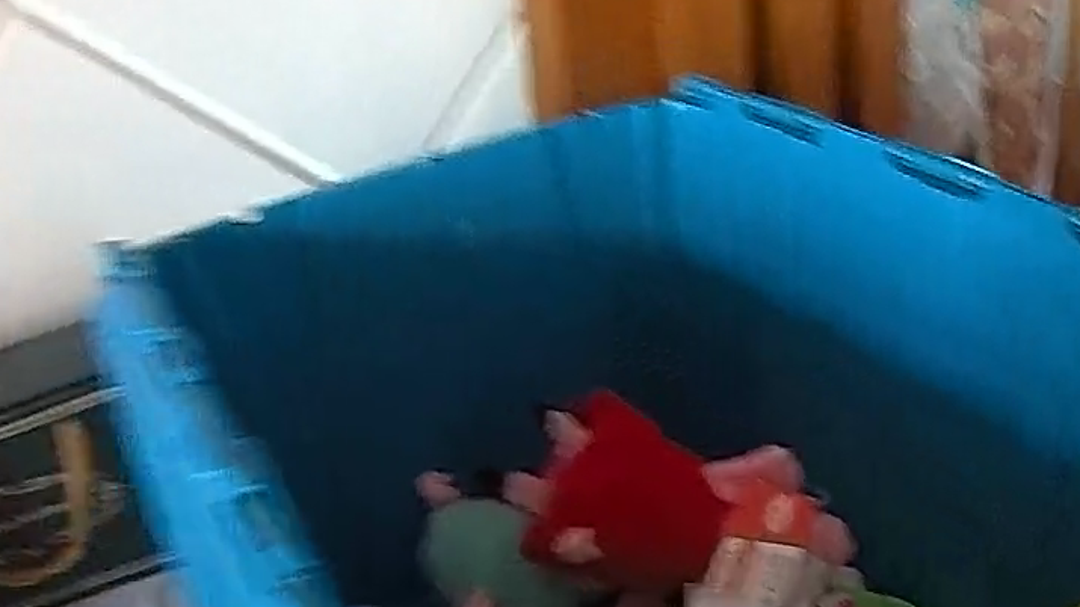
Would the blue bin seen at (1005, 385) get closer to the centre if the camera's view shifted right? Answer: yes
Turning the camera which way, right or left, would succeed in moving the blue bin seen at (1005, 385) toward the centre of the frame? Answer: right
